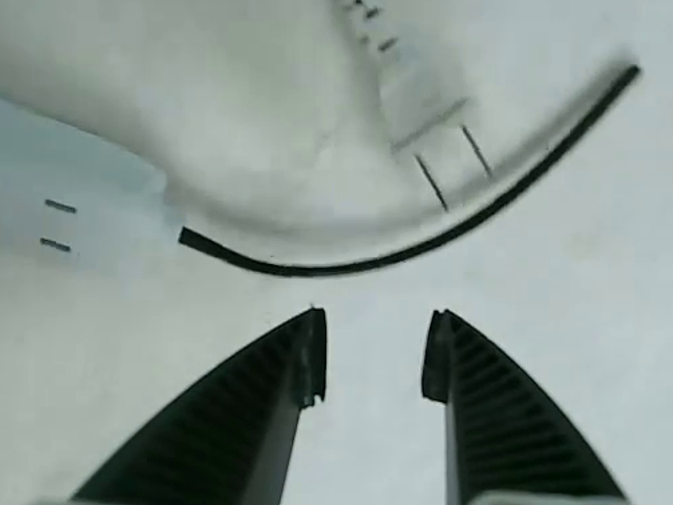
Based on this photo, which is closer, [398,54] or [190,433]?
[190,433]

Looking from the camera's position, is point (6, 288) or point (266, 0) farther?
point (6, 288)

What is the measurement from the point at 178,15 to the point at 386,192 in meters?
0.07

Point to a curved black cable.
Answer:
[386,259]

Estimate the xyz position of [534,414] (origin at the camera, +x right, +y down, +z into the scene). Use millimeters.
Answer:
(32, 26, 98)

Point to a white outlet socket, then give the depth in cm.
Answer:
[48, 202], 16.2 cm

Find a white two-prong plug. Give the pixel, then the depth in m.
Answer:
[416,102], 0.151 m

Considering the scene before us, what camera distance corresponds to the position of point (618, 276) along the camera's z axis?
0.17 meters

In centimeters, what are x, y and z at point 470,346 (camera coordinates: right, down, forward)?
(2.6, 1.8, 11.7)

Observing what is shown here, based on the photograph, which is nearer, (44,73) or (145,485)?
(145,485)

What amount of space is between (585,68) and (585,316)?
71 mm

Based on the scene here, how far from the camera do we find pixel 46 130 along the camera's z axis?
0.15 meters

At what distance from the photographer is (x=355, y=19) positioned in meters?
0.14

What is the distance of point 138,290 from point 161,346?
0.02 meters

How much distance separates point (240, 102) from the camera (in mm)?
151

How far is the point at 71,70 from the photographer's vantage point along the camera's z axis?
0.15 metres

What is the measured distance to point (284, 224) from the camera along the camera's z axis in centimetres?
16.5

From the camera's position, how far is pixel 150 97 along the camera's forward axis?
15.0cm

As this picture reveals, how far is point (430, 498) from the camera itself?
20.6 centimetres

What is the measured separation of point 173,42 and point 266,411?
9.2cm
